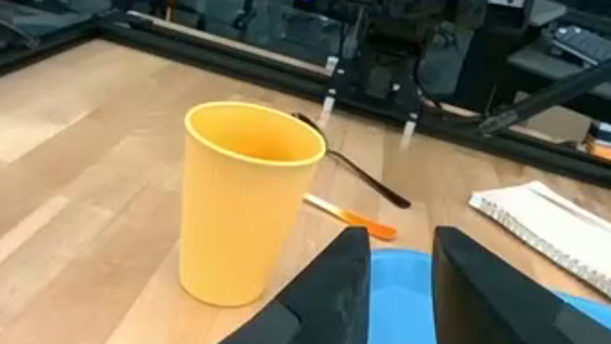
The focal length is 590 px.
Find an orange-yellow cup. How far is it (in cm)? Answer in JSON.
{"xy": [262, 177], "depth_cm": 32.4}
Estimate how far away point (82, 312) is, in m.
0.354
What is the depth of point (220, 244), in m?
0.352
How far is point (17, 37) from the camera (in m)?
0.635
